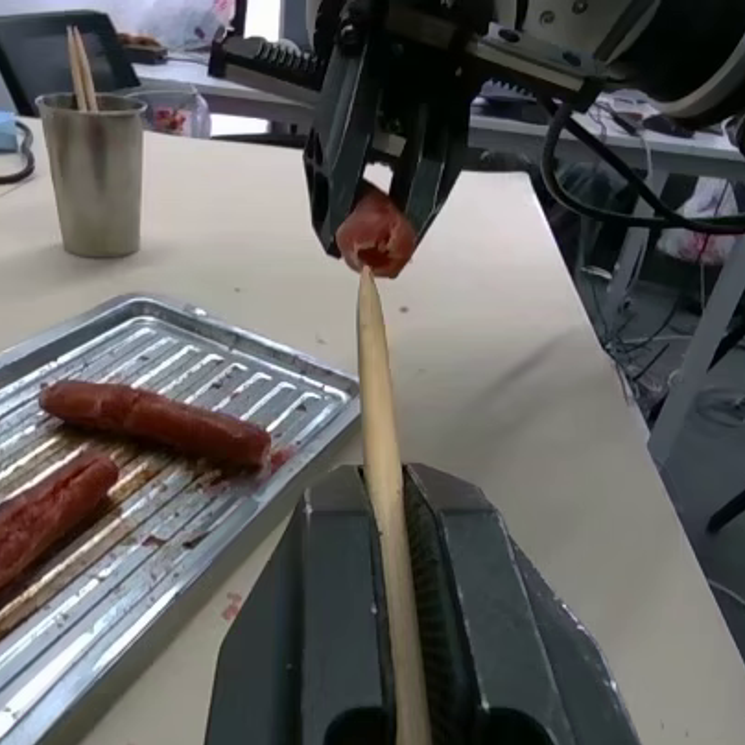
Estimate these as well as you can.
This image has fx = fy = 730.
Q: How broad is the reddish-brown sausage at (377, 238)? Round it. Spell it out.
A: two centimetres
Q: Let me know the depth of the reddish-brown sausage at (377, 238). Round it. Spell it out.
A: seventeen centimetres
